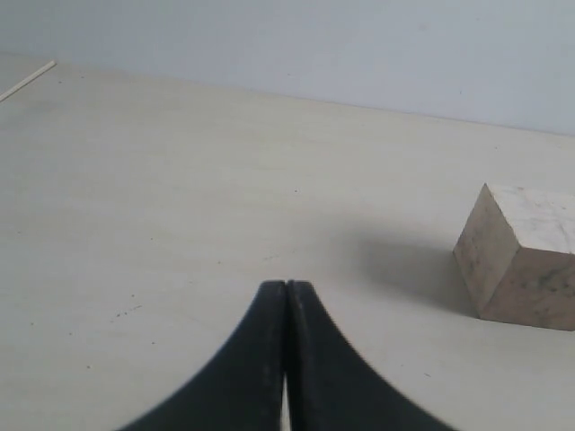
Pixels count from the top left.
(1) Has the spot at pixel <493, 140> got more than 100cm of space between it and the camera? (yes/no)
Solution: no
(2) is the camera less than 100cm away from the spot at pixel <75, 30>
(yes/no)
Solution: yes
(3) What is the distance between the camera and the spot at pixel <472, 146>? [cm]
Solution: 60.2cm
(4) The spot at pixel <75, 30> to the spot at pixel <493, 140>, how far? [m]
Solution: 0.626m
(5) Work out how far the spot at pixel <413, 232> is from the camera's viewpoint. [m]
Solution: 0.427m
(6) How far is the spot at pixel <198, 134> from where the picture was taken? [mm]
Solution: 548mm
